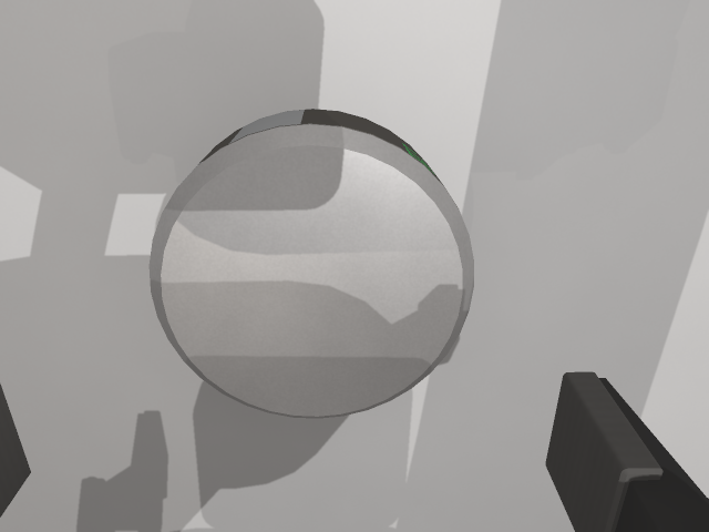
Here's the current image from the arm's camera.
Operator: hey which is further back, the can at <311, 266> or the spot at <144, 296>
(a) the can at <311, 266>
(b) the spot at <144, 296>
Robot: (b)
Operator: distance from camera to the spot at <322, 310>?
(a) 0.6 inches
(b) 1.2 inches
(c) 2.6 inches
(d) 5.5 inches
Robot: (d)
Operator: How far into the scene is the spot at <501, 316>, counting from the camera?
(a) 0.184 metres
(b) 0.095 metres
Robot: (a)
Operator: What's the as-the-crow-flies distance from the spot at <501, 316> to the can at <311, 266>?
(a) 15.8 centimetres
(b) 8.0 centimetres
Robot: (b)
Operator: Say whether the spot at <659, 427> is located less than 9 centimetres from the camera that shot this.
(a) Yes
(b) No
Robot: (b)
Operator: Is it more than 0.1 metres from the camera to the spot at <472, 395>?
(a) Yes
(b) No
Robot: (a)
